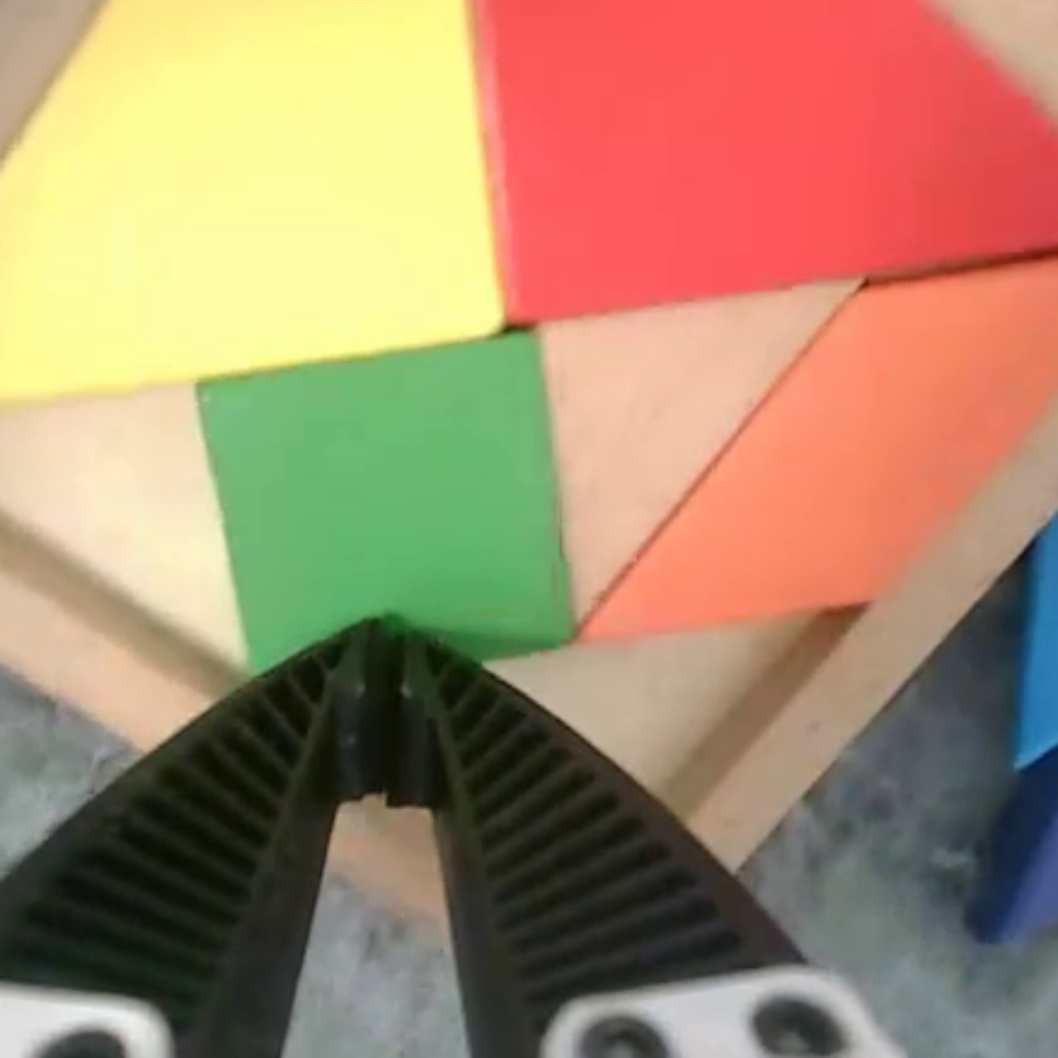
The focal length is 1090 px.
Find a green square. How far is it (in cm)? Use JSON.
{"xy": [386, 487], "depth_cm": 11.5}
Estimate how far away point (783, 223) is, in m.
0.111
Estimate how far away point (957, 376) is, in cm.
11.5
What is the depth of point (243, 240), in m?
0.110
